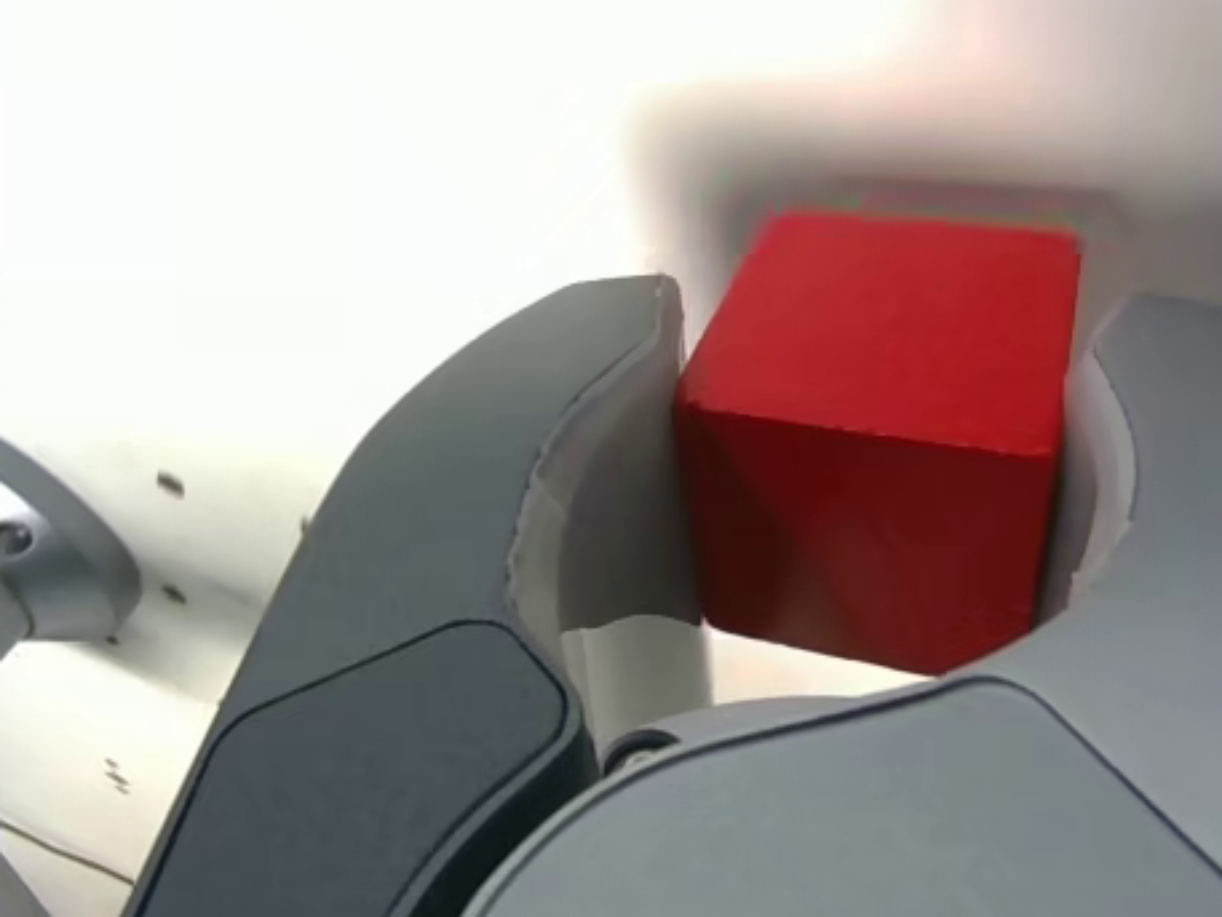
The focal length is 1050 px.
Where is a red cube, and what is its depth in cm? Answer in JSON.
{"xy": [891, 426], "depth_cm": 10.0}
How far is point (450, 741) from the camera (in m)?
0.07
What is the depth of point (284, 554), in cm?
29.1
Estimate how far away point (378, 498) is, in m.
0.09
